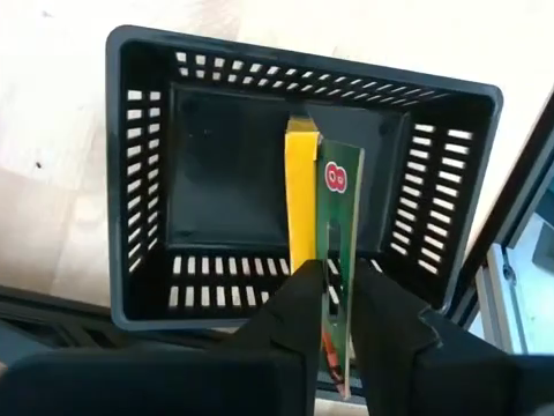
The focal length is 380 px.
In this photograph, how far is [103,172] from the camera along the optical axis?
0.18 m

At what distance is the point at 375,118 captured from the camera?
0.655 feet

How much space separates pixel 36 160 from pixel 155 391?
0.17m

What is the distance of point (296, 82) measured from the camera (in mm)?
157

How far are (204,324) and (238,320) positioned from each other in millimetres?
14

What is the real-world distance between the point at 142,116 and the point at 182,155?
39 mm

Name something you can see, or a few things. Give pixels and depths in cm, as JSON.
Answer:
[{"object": "small black slotted plastic basket", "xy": [144, 220], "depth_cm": 16.6}]

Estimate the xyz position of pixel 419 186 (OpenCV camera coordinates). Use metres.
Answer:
(0.076, -0.011, 0.196)

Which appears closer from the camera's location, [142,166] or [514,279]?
[142,166]

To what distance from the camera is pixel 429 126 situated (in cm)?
18.5

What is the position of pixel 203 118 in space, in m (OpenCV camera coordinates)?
(-0.035, -0.043, 0.183)

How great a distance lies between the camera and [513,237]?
24.1 centimetres

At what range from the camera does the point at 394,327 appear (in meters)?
0.07

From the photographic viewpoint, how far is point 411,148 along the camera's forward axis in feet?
0.66

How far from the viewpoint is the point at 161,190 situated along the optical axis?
182mm

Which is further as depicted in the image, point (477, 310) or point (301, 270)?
point (477, 310)

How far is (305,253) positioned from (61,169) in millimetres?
135

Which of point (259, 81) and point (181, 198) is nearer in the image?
point (259, 81)
